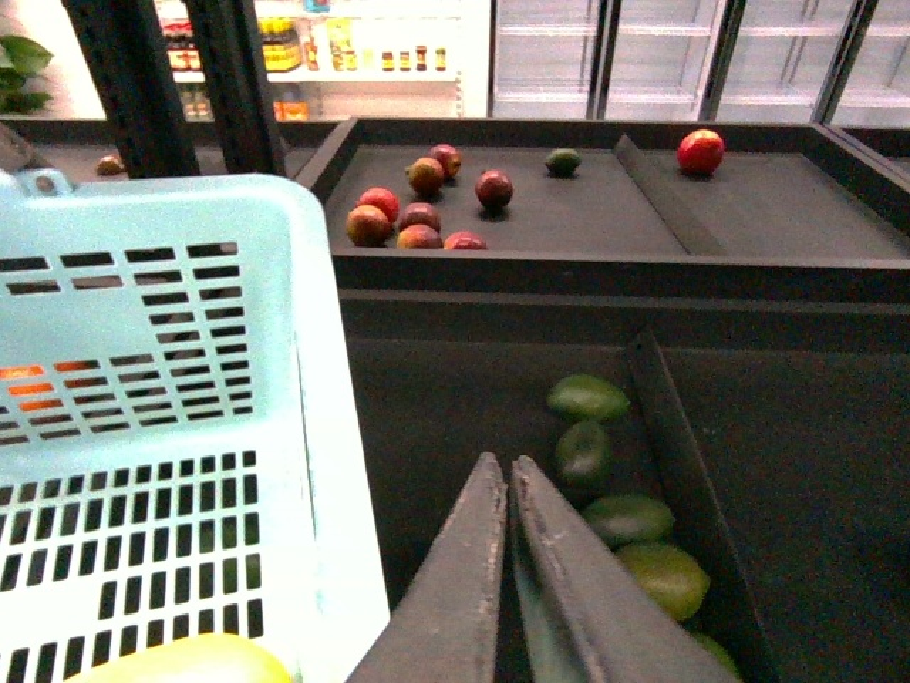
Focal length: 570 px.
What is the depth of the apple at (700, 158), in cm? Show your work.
Real size ~ 9.7 cm
Edges: (700, 130), (700, 174)
Apparent size = 174 - 130 = 44 px
Depth = focal length * real size / apparent size = 570 * 9.7 / 44 = 125.7 cm
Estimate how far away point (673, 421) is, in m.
0.627
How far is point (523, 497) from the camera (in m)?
0.086
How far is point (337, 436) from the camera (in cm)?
20.1
